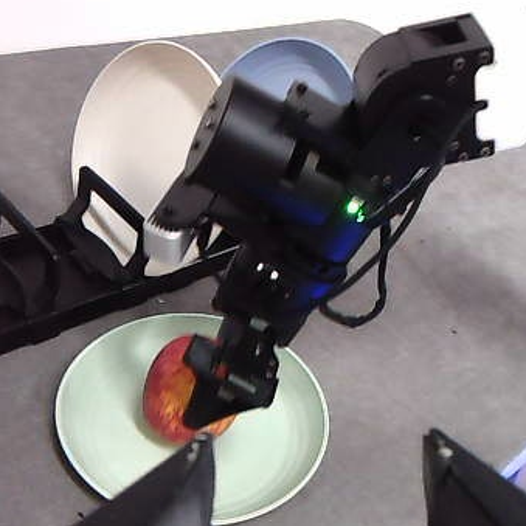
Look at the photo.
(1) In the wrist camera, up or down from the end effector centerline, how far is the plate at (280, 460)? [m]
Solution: down by 0.219
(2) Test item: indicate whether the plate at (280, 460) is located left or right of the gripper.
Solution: left
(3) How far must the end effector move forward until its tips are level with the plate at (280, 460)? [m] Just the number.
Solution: 0.344
